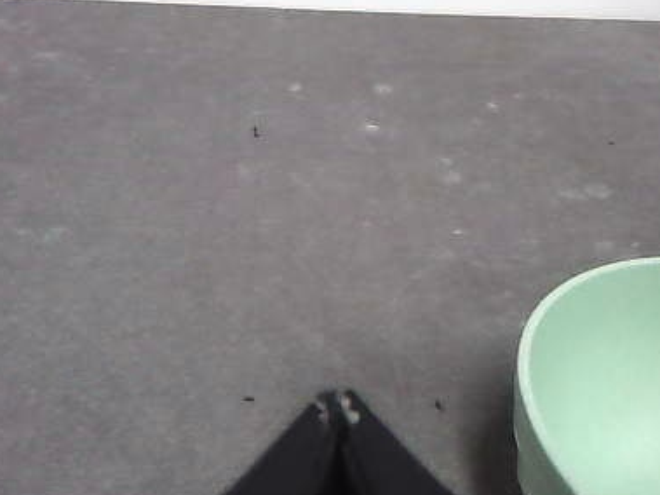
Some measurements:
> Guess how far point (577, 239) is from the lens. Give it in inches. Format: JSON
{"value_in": 16.6}
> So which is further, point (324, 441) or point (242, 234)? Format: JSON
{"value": "point (242, 234)"}
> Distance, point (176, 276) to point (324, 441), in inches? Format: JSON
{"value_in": 10.8}
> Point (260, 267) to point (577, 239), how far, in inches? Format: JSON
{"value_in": 6.7}
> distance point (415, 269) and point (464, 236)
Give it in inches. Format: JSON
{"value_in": 1.8}
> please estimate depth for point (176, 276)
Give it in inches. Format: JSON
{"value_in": 14.6}
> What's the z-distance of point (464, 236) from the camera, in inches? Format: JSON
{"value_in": 16.5}
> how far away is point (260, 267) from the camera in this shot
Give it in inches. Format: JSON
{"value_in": 15.1}
